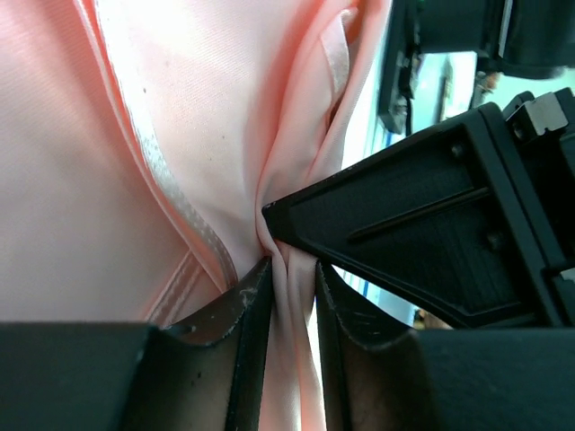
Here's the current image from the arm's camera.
The surface at [544, 319] sits deeper in the scene than the surface at [421, 354], by 6.5 cm.
The surface at [218, 164] sits deeper in the scene than the surface at [140, 330], by 8.8 cm.
The surface at [428, 52] sits deeper in the scene than the surface at [485, 301], by 20.3 cm.
From the viewpoint of this photo, the surface at [270, 136] is 15.1 cm away.
Between the surface at [544, 319] and the surface at [421, 354], the distance is 9.0 cm.
